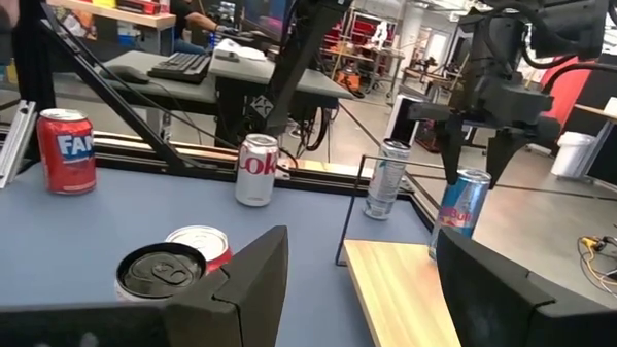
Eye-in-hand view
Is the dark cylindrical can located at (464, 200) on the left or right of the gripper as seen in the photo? Right.
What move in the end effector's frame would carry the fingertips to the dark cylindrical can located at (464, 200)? Right 16.4 cm, then down 11.9 cm, then forward 32.2 cm.
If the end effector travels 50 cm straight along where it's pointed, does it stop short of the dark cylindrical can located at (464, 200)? No.
